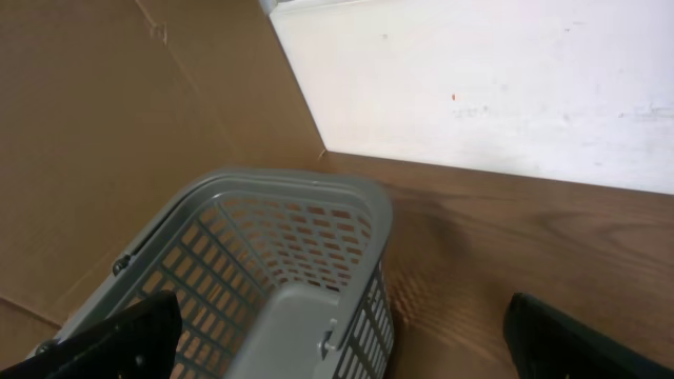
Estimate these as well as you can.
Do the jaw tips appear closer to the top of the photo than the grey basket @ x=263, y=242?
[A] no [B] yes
[A] no
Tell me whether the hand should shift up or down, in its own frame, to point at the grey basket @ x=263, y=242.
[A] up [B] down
[B] down
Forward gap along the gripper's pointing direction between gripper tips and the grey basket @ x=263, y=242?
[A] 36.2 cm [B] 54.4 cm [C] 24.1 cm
[A] 36.2 cm
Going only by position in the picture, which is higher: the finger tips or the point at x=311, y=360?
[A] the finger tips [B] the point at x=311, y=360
[A] the finger tips
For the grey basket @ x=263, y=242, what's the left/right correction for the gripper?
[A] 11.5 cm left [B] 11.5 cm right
[A] 11.5 cm left
